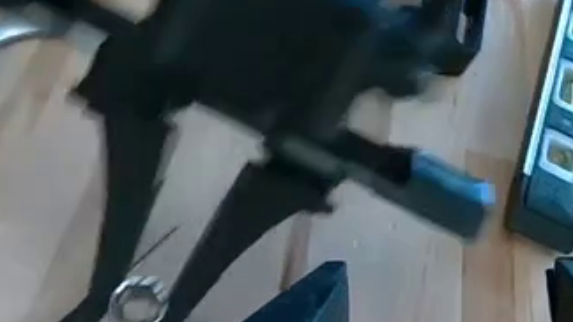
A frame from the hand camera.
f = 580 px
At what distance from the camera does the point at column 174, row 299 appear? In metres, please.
Approximately 0.198 metres.
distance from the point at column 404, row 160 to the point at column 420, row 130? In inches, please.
Just about 5.4 inches.
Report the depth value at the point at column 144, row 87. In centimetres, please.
17.6 centimetres, roughly.
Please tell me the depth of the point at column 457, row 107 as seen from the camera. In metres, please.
About 0.328 metres.
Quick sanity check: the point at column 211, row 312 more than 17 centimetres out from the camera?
Yes
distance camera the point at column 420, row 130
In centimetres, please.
That's 31.4 centimetres.
